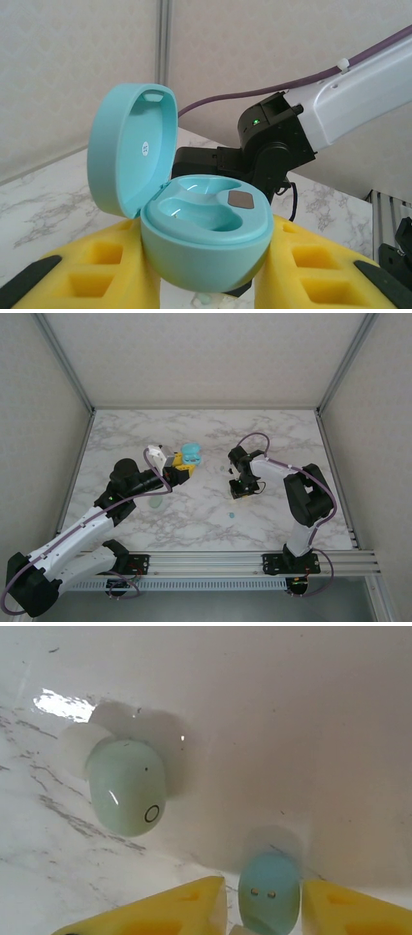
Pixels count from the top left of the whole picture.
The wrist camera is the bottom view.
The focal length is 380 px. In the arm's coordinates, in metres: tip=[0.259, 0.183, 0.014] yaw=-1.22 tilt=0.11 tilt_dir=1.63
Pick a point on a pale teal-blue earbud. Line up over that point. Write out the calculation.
Pale teal-blue earbud: pixel (270, 891)
Going straight down, the gripper lands at: (264, 894)
Gap right in the image ≈ 0.001 m
Gap up in the image ≈ 0.004 m
Image right, in the arm's axes = (cos(yaw), sin(yaw)) = (cos(-1.22), sin(-1.22)) = (0.344, -0.939)
Image up, in the arm's axes = (-sin(yaw), cos(yaw)) = (0.939, 0.344)
Move = gap right · image right + gap up · image up = 0.001 · (0.344, -0.939) + 0.004 · (0.939, 0.344) = (0.004, 0.000) m
New position = tip + move = (0.259, 0.183) + (0.004, 0.000) = (0.263, 0.183) m
Length of the move = √(0.004² + 0.000²) = 0.004 m
Lined up before moving (within 0.02 m)? 0.004 < 0.02, so yes
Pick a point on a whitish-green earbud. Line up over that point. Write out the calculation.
Whitish-green earbud: pixel (125, 785)
Going straight down, the gripper lands at: (264, 894)
Gap right in the image ≈ -0.028 m
Gap up in the image ≈ 0.032 m
Image right, in the arm's axes = (cos(yaw), sin(yaw)) = (cos(-1.22), sin(-1.22)) = (0.344, -0.939)
Image up, in the arm's axes = (-sin(yaw), cos(yaw)) = (0.939, 0.344)
Move = gap right · image right + gap up · image up = -0.028 · (0.344, -0.939) + 0.032 · (0.939, 0.344) = (0.020, 0.037) m
New position = tip + move = (0.259, 0.183) + (0.020, 0.037) = (0.279, 0.220) m
Length of the move = √(0.020² + 0.037²) = 0.042 m
Lined up before moving (within 0.02 m)? 0.042 ≥ 0.02, so no
